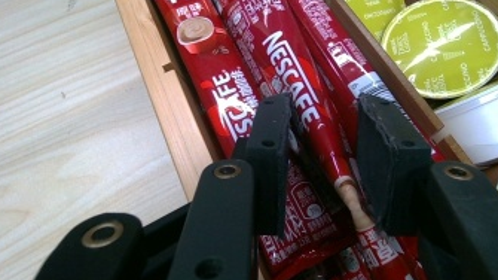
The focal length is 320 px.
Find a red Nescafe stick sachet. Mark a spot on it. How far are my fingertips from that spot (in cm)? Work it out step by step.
Where the fingertips would meet: pixel (323, 127), depth ≈ 11.4 cm
Red Nescafe stick sachet: pixel (217, 70), depth ≈ 12.3 cm
Ahead = object depth - fingertip depth = 12.3 - 11.4 = 0.9 cm
Right of the fingertips ≈ -3.9 cm
Down from the fingertips ≈ -2.1 cm
Total distance = sqrt(ahead^2 + right^2 + down^2) = sqrt(0.9^2 + (-3.9)^2 + (-2.1)^2) = 4.5 cm
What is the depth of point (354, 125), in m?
0.099
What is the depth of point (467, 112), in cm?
12.6
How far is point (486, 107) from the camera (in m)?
0.125
